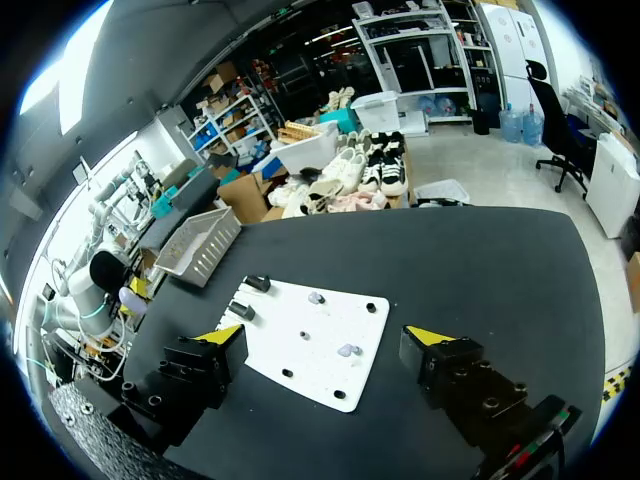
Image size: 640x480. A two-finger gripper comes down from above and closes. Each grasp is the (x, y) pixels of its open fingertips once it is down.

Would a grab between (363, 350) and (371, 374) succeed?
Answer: No

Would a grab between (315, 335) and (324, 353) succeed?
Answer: No

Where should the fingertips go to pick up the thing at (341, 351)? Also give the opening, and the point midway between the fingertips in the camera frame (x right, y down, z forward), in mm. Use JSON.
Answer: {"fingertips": [[343, 342], [357, 362]], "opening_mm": 35, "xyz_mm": [32, 125, 239]}

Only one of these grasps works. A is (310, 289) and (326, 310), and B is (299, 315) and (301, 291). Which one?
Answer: A

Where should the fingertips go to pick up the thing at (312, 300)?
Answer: [[317, 287], [318, 313]]

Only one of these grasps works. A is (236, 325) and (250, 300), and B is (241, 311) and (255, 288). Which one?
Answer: A

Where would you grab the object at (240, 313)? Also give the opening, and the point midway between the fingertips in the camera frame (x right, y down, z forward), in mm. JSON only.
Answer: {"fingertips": [[238, 328], [253, 299]], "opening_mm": 61, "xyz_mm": [-141, 112, 349]}

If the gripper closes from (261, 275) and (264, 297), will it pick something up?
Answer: Yes

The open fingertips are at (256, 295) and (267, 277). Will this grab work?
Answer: Yes

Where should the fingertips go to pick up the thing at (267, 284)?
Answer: [[254, 298], [268, 273]]

